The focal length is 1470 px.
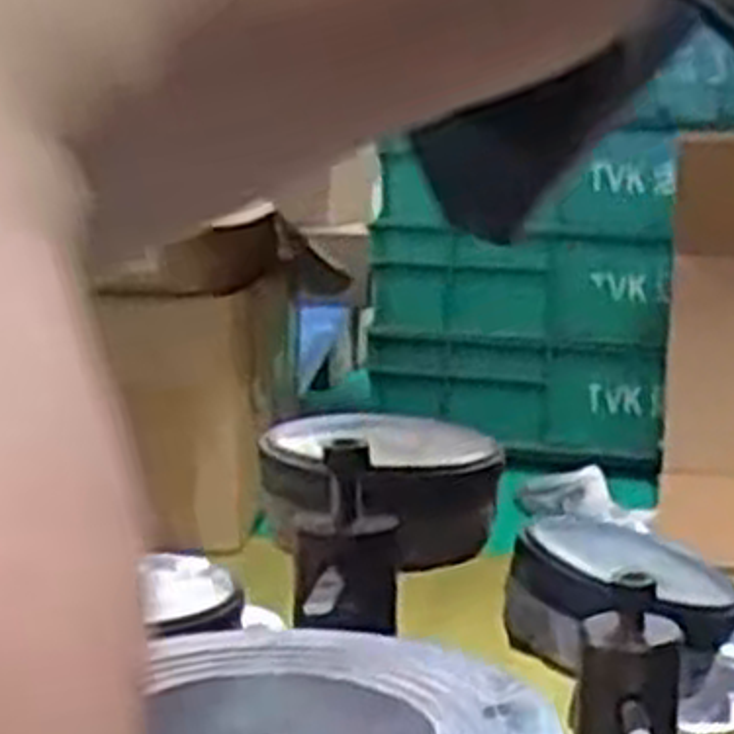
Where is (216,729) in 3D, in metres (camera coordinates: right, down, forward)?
(-0.023, 0.056, 0.228)

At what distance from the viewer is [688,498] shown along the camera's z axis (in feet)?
3.773

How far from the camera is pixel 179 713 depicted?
0.227m

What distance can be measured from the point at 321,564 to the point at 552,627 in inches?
2.30

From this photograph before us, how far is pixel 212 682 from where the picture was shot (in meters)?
0.231

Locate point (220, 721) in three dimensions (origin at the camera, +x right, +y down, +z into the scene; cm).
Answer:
(-2.3, 5.5, 22.9)

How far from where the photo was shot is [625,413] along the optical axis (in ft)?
4.019

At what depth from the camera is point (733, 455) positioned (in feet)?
3.860

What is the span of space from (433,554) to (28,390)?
204 mm

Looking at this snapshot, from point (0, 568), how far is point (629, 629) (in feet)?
0.653

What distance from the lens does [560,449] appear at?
1.227 m

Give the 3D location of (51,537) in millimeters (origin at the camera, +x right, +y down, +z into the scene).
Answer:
(-24, 13, 116)

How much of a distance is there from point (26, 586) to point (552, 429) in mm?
1116

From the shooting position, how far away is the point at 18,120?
0.132 metres

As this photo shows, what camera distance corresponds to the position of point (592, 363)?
118.9 centimetres

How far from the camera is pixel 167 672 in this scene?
23.1 centimetres
